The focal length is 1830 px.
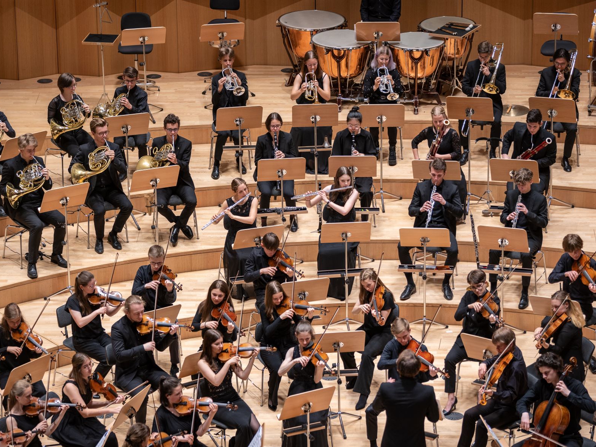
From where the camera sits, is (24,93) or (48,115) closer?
(48,115)

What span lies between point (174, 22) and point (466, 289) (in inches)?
354

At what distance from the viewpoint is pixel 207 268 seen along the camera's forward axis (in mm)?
17025

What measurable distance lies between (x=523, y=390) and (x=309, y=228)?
533 cm

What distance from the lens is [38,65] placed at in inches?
913

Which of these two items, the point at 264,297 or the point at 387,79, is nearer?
the point at 264,297

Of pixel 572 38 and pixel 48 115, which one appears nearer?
pixel 48 115

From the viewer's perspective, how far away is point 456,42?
2012 centimetres

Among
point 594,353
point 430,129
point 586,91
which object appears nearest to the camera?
point 594,353

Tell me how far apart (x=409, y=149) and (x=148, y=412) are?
7.00m

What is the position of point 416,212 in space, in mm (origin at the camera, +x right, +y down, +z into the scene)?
(1033, -97, 15884)

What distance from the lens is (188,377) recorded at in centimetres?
1498

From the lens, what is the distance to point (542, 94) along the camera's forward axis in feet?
62.9

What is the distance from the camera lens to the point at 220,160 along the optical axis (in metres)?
19.5

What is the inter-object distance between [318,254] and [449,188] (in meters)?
1.28

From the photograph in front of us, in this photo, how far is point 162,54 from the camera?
23721mm

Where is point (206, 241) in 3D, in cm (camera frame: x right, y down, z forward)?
(-86, 17, 1718)

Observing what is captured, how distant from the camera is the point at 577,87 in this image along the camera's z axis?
18.9 meters

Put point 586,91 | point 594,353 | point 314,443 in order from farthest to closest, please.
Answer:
point 586,91 → point 594,353 → point 314,443

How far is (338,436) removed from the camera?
1336 centimetres

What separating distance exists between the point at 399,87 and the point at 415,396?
817 centimetres

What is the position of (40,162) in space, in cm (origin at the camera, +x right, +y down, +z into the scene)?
(-225, -53, 1593)

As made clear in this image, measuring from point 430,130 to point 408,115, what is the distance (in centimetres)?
277
